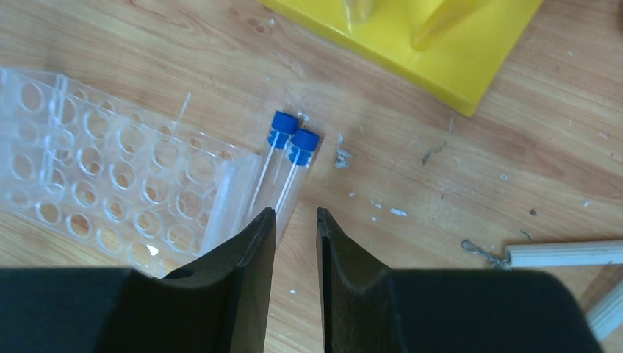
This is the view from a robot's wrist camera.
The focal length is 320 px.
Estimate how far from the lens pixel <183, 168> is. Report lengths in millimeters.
approx. 181 mm
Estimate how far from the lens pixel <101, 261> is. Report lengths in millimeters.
approx. 210 mm
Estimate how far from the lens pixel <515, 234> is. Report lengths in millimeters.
approx. 160 mm
